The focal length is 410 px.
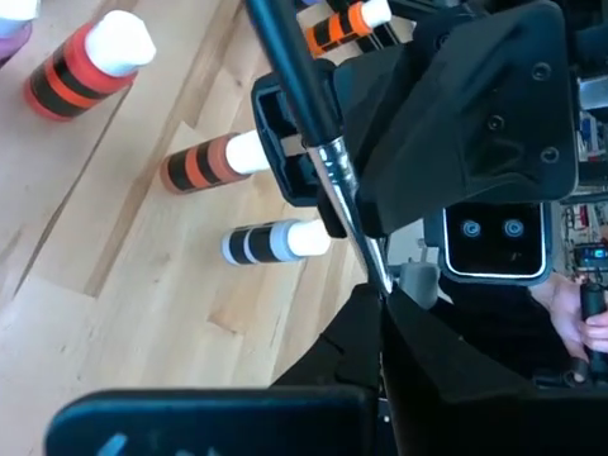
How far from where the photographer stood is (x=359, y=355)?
6.8 centimetres

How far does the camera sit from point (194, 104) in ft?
1.18

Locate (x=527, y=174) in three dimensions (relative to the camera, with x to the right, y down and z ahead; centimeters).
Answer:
(7.0, -1.7, 12.3)

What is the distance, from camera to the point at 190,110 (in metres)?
0.35

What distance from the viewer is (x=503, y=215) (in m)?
0.17

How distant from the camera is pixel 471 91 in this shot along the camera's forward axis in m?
0.10

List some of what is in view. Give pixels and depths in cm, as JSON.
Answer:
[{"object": "single paintbrush", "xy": [310, 114], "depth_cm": 8.0}]

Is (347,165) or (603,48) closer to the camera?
(347,165)

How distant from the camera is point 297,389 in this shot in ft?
0.12

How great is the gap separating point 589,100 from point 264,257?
0.26m

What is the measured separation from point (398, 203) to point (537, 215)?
10.3cm

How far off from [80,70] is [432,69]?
0.640 ft

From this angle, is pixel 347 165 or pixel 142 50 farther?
pixel 142 50

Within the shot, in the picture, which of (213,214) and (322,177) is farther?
(213,214)

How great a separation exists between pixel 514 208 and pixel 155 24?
1.015 ft

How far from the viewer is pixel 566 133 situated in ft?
0.37

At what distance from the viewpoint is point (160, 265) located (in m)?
0.32

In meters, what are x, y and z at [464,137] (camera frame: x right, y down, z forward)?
(0.043, -0.024, 0.107)
